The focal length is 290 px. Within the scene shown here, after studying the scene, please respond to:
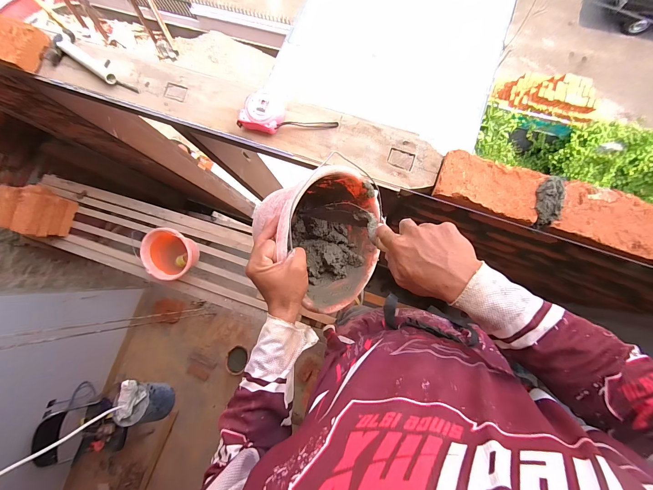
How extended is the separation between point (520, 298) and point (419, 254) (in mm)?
111

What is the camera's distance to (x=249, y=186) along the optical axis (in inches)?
44.51

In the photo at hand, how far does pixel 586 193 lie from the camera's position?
0.551 metres

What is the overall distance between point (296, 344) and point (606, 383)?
13.06 inches

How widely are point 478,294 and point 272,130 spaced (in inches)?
20.34

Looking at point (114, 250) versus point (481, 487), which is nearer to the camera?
point (481, 487)

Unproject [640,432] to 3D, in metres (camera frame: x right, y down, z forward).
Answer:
(0.271, 0.162, 0.250)

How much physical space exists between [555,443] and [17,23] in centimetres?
124.1

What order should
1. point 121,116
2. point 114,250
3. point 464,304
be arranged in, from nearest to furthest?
1. point 464,304
2. point 121,116
3. point 114,250

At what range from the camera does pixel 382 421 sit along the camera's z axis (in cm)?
21.6

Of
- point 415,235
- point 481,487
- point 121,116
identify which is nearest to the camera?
point 481,487

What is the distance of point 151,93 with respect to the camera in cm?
69.9

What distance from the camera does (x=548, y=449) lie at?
0.184 m

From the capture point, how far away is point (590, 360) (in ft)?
0.897

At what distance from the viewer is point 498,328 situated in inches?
12.04

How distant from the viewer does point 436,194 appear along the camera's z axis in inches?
23.40

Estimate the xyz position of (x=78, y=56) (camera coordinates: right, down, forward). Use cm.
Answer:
(-61.5, -46.6, 71.8)

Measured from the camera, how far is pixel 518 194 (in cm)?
56.3

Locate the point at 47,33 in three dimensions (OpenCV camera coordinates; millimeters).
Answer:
(-682, -517, 709)

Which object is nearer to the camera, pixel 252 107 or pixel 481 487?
pixel 481 487

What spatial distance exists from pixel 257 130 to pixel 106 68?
0.422m

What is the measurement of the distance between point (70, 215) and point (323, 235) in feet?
5.814
